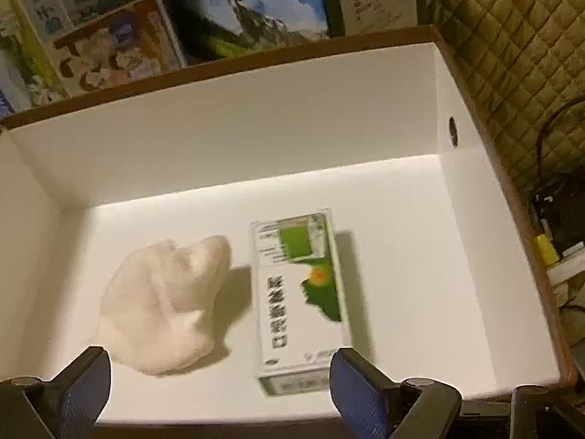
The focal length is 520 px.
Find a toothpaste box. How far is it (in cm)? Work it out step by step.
Position in the image: (296, 268)
Opposite edges: (255, 304), (344, 301)
Apparent size = sqrt((344 - 255)**2 + (304 - 301)**2) = 89 px
Physical size ~ 5.4 cm
Depth = focal length * physical size / apparent size = 520 * 5.4 / 89 = 31.6 cm
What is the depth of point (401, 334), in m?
0.30
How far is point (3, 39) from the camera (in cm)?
44.0
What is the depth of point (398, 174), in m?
0.38
